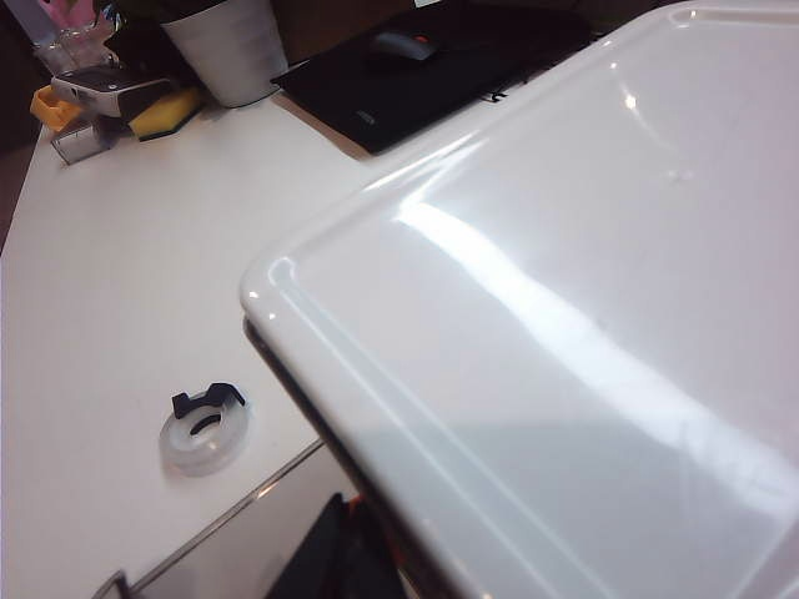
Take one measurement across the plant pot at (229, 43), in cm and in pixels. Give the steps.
True span ≈ 13.0 cm
Edge pixels: (194, 68), (278, 36)
Apparent span = √((278 - 194)² + (68 - 36)²) = 90 px
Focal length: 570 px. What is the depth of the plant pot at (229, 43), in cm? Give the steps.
Distance from the camera = focal length × true span / apparent span = 570 × 13.0 / 90 = 82.3 cm
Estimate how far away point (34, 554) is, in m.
0.31
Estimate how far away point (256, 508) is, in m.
0.28
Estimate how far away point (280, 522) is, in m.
0.28
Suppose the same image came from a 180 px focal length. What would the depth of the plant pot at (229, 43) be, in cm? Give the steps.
Distance from the camera = focal length × true span / apparent span = 180 × 13.0 / 90 = 26.0 cm
